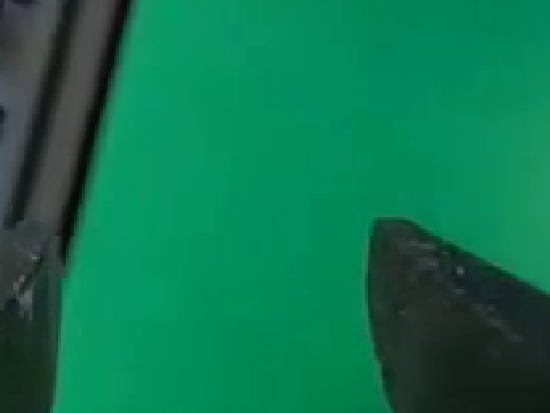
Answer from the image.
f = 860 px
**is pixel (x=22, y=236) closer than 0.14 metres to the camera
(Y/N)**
Y

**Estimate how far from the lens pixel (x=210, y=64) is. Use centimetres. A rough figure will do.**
19 centimetres

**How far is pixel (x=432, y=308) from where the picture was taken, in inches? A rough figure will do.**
4 inches

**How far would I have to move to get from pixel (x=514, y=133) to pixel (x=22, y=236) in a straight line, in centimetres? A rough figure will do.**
11 centimetres

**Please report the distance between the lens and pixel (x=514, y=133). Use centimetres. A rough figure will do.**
18 centimetres

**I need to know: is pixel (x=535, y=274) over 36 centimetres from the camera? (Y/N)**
N

